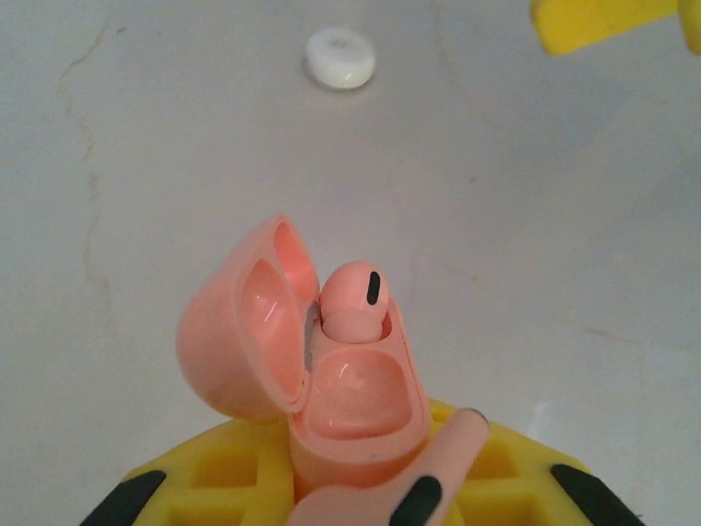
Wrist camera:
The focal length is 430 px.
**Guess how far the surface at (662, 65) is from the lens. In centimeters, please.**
39.6 centimetres

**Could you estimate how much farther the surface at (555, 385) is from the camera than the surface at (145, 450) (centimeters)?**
4.6 centimetres

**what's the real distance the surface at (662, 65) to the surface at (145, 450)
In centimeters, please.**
50.5 centimetres

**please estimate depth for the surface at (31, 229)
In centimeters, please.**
20.9 centimetres

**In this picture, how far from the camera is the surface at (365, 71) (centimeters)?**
29.4 centimetres

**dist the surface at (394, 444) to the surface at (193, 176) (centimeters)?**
21.4 centimetres

